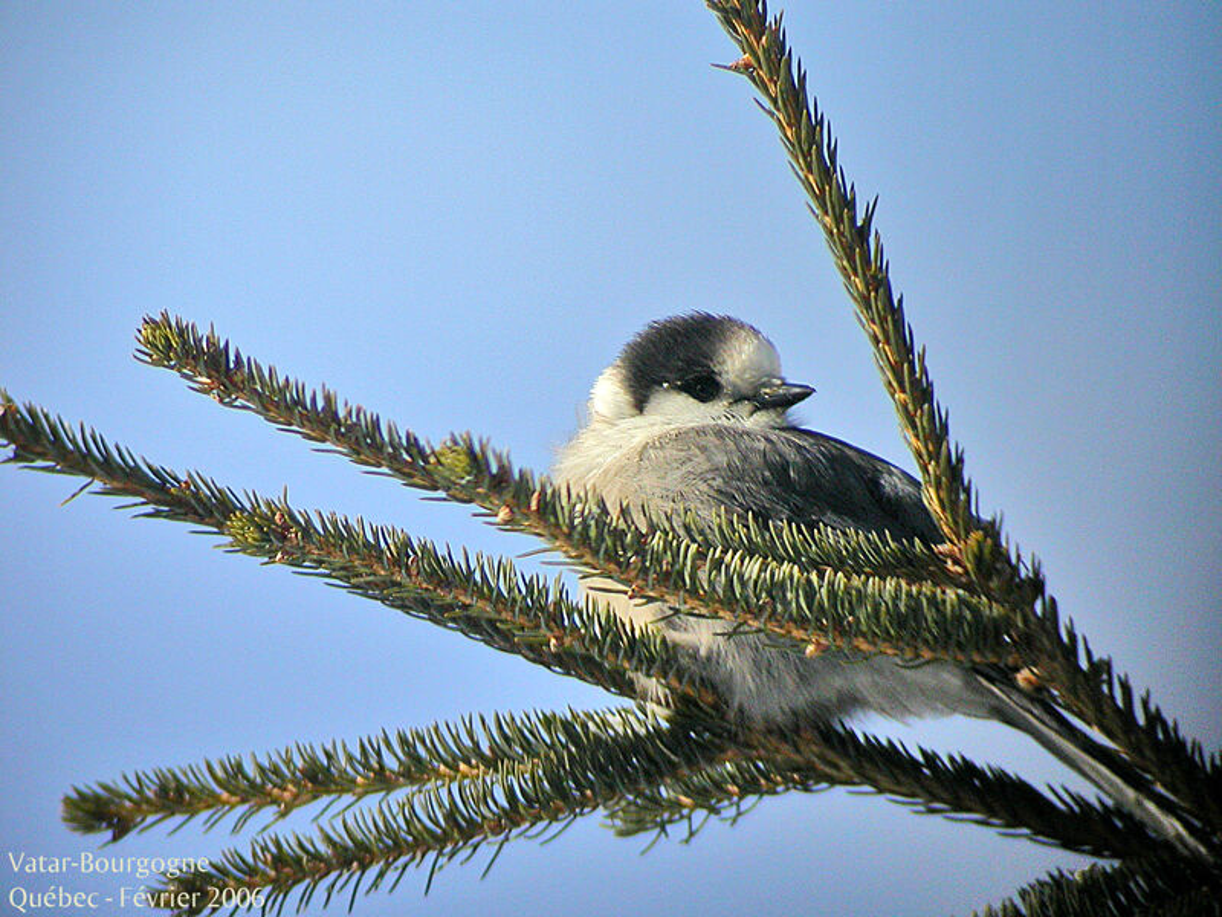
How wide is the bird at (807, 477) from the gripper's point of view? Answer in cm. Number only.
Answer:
10.0
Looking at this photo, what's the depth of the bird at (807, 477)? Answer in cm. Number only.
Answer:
49.8
